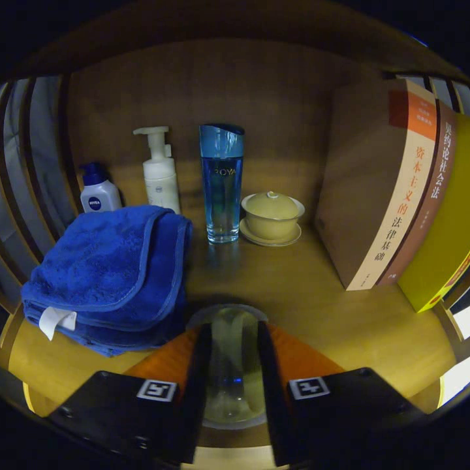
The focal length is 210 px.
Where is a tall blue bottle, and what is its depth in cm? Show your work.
Position in the image: (221, 183)
Opposite edges: (202, 184), (241, 184)
Apparent size = 241 - 202 = 39 px
Real size ≈ 5.0 cm
Distance = focal length · real size / apparent size = 210 · 5.0 / 39 = 26.9 cm
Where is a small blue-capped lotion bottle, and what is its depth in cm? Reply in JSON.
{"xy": [98, 189], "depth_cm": 27.1}
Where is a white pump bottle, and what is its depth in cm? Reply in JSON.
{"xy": [160, 173], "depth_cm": 27.1}
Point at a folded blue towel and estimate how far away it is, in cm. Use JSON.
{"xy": [111, 277], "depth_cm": 15.7}
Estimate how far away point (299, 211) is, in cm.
28.1
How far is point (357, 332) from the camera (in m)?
0.18
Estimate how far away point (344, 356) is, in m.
0.16
